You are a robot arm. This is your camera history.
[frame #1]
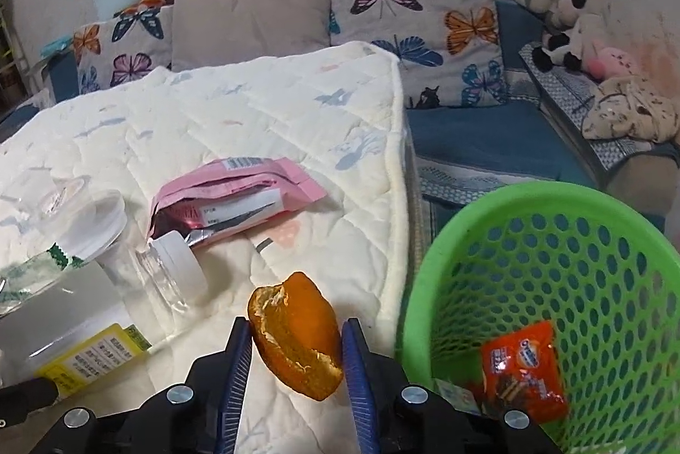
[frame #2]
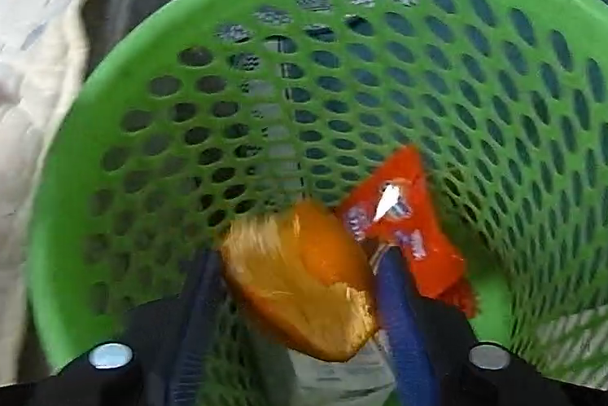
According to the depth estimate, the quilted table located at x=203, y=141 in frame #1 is 33.4 centimeters from the camera.
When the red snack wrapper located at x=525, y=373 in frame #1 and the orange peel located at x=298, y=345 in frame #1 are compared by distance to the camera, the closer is the orange peel.
